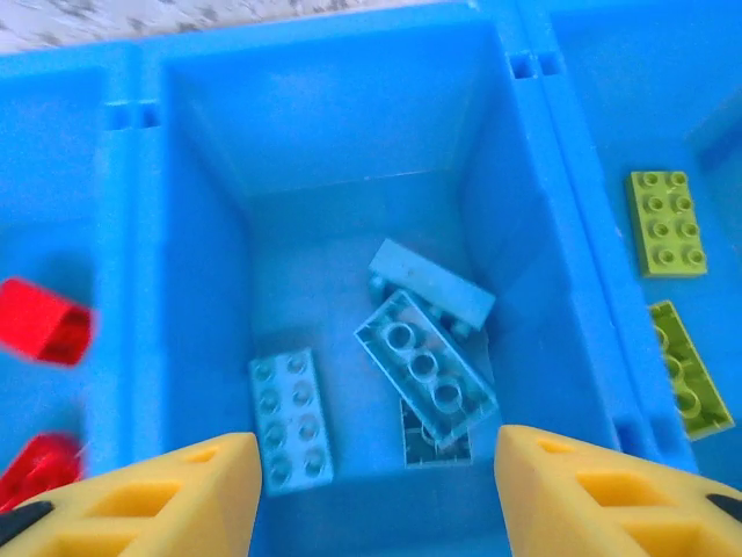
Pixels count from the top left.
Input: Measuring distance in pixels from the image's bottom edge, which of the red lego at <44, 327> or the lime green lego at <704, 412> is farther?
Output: the red lego
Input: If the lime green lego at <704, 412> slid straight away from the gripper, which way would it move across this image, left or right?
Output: right
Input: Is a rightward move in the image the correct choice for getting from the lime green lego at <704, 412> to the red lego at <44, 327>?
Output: no
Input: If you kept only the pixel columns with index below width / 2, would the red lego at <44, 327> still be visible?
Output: yes
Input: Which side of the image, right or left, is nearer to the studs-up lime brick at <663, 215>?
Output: right
